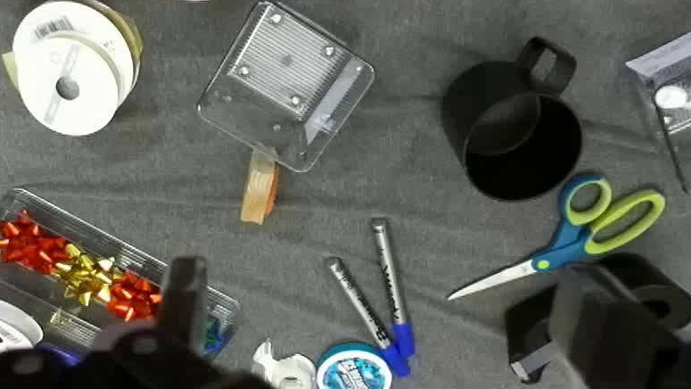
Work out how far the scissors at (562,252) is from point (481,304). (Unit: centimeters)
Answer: 9.5 cm.
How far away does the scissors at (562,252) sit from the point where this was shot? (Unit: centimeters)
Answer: 64.8 cm.
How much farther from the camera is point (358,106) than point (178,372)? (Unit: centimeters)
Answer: 47.5 cm.
